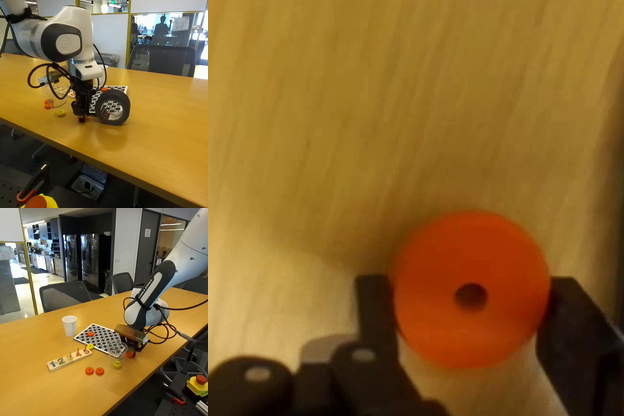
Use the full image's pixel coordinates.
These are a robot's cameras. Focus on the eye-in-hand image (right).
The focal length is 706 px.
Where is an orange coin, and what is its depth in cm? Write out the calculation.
Pixel: (472, 250)
Edges: (394, 301), (550, 278)
Span in pixels = sqrt((550 - 394)^2 + (301 - 278)^2) = 158 px
Physical span: about 3.5 cm
Distance from the camera = focal length * physical span / span in pixels = 706 * 3.5 / 158 = 15.6 cm
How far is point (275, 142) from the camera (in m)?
0.163
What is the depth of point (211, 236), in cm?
17.0
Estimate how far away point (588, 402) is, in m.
0.138
